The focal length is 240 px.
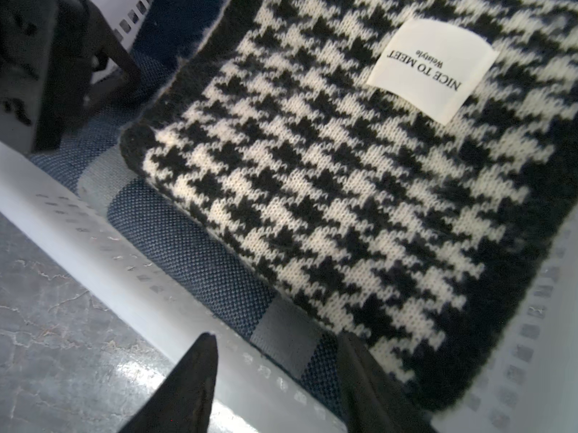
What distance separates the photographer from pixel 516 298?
0.115 metres

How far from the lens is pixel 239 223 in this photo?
0.395 ft

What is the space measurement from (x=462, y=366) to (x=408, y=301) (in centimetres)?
3.1

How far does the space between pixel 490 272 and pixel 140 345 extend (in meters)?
0.256

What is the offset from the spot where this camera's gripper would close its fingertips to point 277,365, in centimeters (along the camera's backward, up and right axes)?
(-2.8, -2.1, 0.0)

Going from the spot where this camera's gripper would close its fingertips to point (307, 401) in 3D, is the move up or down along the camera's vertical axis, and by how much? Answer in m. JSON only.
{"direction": "down", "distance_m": 0.031}

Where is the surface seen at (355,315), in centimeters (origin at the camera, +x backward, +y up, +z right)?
(-11.1, -4.1, 2.9)

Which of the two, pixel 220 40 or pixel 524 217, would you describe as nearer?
pixel 524 217

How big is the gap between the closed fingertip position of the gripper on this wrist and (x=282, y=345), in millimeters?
32

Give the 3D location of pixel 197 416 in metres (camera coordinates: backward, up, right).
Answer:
(-0.078, -0.061, -0.030)

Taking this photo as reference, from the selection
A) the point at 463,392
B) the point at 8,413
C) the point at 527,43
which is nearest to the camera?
the point at 463,392

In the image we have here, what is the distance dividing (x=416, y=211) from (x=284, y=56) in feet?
0.371

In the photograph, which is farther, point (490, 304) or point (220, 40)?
point (220, 40)

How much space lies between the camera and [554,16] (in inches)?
5.34

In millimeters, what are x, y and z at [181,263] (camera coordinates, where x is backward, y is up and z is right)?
(-134, -25, -61)

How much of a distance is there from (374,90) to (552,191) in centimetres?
9.5

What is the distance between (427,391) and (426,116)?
0.123m

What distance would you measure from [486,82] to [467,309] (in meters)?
0.110

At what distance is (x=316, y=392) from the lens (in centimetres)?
11.7

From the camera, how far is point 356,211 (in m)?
0.123

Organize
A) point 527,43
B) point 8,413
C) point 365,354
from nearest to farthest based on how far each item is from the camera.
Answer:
point 365,354
point 527,43
point 8,413

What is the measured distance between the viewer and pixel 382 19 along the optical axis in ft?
0.475

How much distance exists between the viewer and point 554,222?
119mm

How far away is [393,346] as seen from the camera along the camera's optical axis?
10.8 cm

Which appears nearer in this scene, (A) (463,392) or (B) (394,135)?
(A) (463,392)

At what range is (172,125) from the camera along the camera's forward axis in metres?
0.129

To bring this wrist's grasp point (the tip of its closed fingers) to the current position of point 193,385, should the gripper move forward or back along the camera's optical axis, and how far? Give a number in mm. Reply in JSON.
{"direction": "back", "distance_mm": 24}
